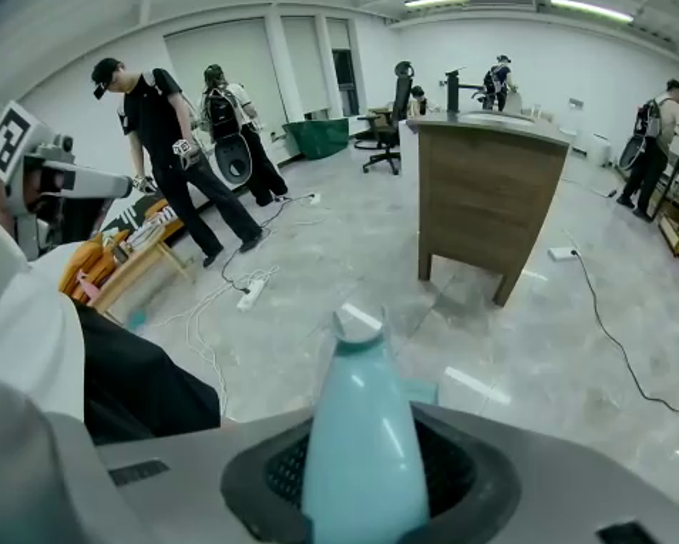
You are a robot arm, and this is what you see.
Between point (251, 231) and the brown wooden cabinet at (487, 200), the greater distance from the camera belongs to point (251, 231).
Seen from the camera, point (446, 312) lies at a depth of 89.7 centimeters.
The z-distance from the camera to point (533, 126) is 47.8 centimeters.
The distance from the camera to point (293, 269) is 140.5 centimeters.
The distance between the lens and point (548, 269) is 89.2 centimeters.
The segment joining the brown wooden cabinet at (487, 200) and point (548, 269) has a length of 78.2 centimeters.
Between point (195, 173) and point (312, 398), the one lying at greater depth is point (195, 173).
